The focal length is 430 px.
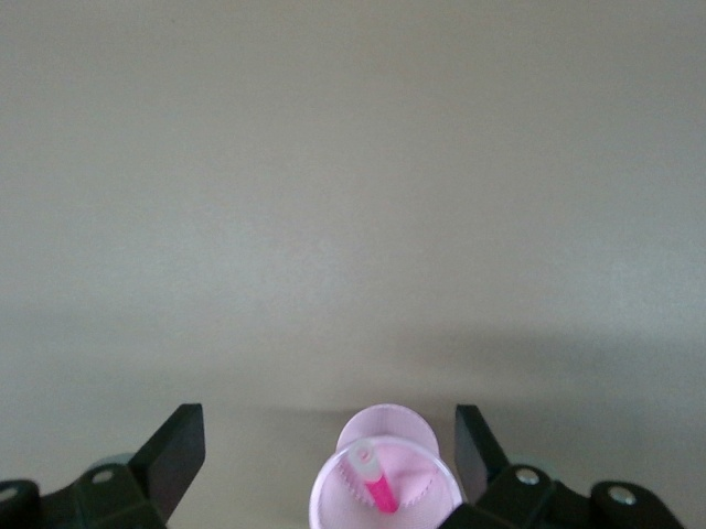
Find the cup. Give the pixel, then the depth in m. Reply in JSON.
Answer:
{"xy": [425, 492], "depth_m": 0.323}

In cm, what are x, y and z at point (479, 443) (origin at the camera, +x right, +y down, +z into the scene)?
(3.5, 5.0, 12.2)

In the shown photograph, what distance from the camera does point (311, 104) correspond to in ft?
1.225

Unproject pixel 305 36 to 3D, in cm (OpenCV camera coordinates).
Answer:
(-4.6, -20.8, 38.0)

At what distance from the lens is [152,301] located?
368mm

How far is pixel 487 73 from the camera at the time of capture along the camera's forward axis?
36.3 cm

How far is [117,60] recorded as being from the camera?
0.393 metres

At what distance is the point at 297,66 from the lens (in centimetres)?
37.8

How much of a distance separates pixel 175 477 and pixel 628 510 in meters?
0.119

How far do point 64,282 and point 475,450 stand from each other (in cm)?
39.1

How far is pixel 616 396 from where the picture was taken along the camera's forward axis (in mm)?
331

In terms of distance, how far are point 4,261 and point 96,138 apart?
0.139m

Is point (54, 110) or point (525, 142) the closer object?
point (525, 142)

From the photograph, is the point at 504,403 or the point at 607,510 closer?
the point at 607,510

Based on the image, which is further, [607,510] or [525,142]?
[525,142]

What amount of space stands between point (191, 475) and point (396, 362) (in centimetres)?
22.4

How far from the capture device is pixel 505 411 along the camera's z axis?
13.25 inches

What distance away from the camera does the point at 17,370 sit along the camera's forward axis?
0.373 m
